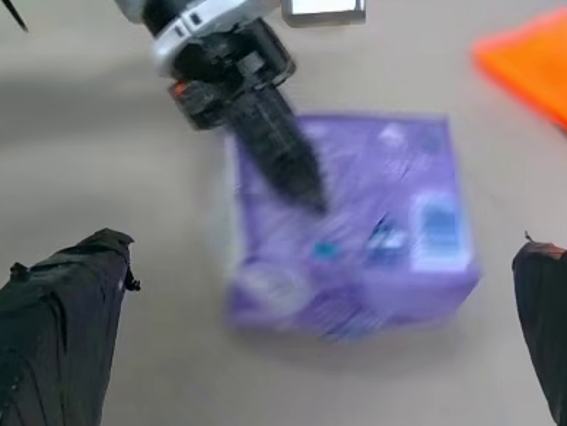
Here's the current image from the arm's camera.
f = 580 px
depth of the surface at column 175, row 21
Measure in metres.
approx. 0.269 m
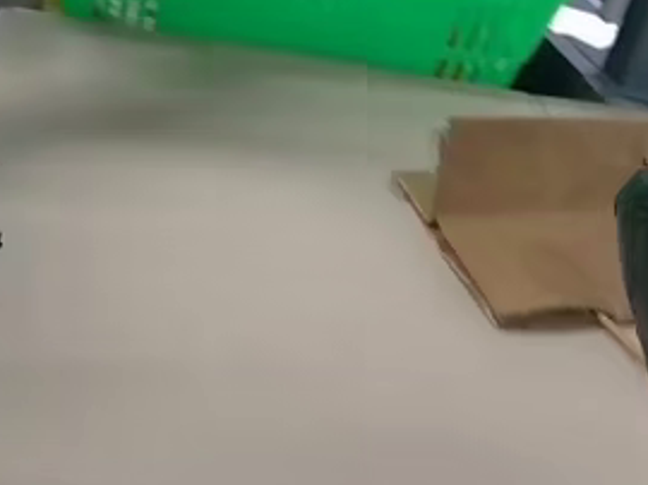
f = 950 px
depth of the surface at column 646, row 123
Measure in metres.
approx. 0.500 m
